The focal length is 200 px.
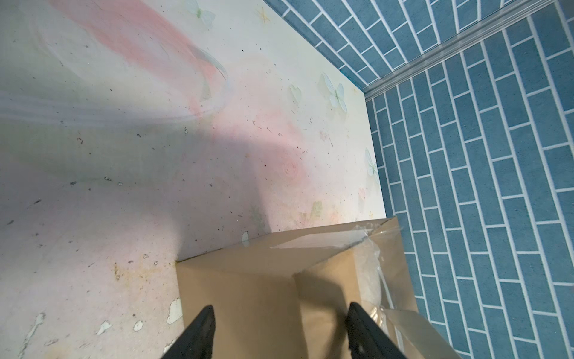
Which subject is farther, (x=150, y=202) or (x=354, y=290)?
(x=150, y=202)

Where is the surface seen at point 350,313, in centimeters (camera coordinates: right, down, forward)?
(3.1, 4.7, 8.7)

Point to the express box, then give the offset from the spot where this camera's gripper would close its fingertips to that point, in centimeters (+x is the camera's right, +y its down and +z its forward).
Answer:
(248,295), offset (-1.5, -0.3, 1.1)

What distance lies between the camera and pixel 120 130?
18.9cm

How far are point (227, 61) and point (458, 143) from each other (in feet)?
2.135

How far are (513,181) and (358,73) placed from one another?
494mm

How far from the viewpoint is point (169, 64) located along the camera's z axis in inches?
9.23

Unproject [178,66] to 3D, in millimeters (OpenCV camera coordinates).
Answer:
(-121, -146, 241)

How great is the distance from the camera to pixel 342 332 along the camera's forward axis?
0.299 feet

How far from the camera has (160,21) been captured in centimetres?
23.6

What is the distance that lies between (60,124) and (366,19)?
60.6 centimetres

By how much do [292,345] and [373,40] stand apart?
0.692m

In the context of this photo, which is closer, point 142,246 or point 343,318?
point 343,318

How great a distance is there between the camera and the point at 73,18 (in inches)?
7.12

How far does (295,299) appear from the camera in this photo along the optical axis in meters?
0.081

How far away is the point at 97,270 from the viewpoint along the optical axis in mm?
161

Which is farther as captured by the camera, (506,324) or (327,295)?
(506,324)

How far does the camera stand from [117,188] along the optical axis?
0.180 metres
